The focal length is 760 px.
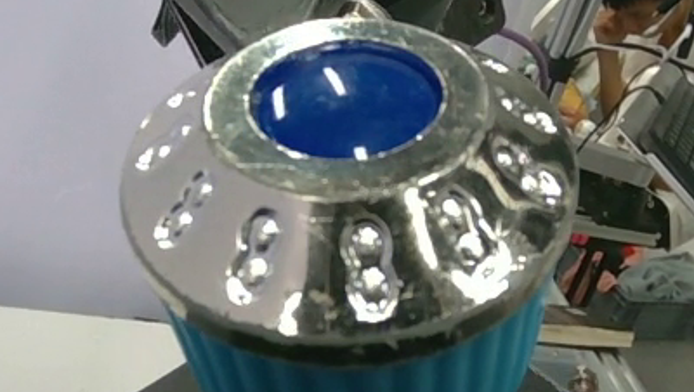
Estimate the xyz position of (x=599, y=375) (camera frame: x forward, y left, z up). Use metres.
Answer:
(1.004, -0.347, -0.247)

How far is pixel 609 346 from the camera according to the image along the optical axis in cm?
106.5

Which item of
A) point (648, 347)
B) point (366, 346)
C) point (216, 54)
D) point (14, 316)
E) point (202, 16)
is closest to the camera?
point (366, 346)

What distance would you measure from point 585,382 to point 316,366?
0.95 meters

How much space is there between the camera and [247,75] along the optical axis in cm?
7.4

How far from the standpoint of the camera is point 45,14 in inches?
29.35

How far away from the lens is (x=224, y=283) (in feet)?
0.21

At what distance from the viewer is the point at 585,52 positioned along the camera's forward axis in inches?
30.20

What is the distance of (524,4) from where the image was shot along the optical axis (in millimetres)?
820

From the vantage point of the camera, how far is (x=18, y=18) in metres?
0.74

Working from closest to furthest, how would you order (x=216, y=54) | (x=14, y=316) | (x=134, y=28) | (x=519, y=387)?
(x=519, y=387) → (x=216, y=54) → (x=134, y=28) → (x=14, y=316)

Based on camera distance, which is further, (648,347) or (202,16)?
(648,347)

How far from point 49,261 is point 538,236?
34.88 inches

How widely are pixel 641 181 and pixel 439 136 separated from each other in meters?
0.93

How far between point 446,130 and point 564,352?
103.7cm

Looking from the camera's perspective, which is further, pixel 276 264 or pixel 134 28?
pixel 134 28

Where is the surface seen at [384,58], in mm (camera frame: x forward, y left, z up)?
(75, -4, 14)

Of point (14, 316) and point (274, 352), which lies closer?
point (274, 352)

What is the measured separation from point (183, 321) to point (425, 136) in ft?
0.09

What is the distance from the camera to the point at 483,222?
6.3cm

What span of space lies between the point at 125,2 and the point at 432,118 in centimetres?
73.5

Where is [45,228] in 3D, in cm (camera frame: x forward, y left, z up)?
(85.3, 33.0, -3.6)

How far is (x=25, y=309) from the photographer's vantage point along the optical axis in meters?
0.84
